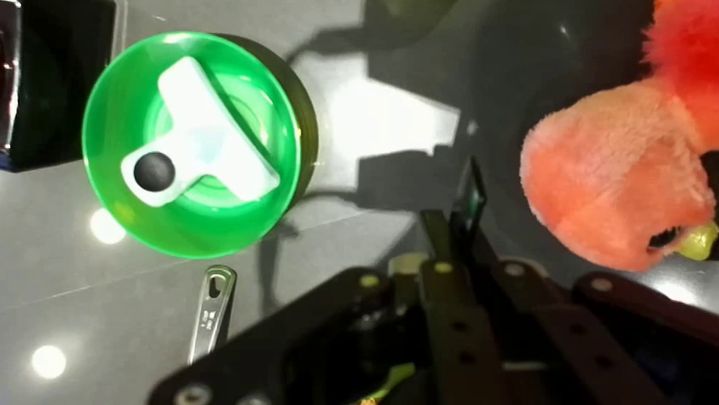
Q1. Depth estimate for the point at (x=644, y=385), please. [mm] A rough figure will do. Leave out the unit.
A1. 82

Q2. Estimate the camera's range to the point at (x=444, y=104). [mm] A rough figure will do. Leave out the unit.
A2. 306

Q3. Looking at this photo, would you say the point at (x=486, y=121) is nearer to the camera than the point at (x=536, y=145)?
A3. no

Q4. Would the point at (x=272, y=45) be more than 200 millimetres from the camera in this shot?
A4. yes

